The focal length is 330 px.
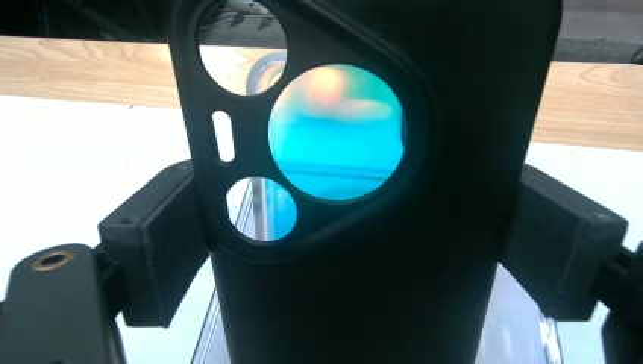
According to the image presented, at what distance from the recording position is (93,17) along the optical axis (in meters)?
1.242

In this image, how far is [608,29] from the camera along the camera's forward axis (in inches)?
53.01

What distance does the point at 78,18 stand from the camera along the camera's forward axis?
47.70 inches

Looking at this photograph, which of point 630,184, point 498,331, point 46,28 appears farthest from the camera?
point 46,28

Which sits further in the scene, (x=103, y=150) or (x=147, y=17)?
(x=147, y=17)

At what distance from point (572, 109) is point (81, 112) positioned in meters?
0.384

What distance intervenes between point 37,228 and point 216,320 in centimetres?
14.4

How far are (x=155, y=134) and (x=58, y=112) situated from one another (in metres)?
0.100

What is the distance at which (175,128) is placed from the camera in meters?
0.245

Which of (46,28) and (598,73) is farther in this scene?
(46,28)

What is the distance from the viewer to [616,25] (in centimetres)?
135.8

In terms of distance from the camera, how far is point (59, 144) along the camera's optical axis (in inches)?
9.87

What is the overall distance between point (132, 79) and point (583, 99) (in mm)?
387

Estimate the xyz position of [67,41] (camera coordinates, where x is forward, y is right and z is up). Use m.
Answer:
(0.362, -0.280, 0.155)

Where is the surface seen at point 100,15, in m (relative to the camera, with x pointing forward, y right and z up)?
(1.260, -0.848, 0.639)

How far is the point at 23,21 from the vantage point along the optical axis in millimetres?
1114

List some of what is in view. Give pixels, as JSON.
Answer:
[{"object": "black phone case", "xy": [364, 251]}]

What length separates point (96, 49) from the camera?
13.69 inches
